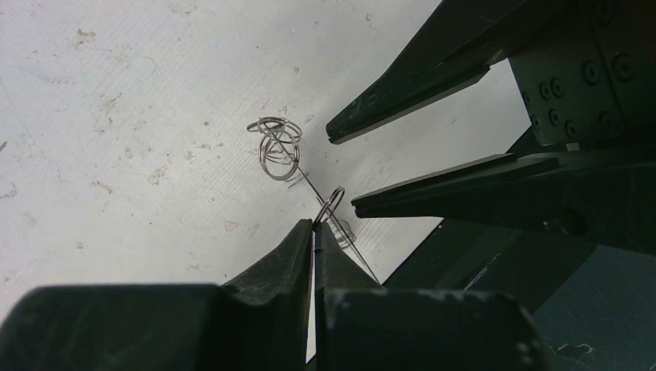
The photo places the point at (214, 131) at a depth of 30.1 centimetres.
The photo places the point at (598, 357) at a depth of 33.7 centimetres.
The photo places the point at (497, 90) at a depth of 30.3 centimetres.
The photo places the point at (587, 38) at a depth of 9.1 centimetres.
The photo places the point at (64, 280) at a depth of 31.3 centimetres.
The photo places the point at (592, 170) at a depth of 8.2 centimetres.
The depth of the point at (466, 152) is 30.9 centimetres.
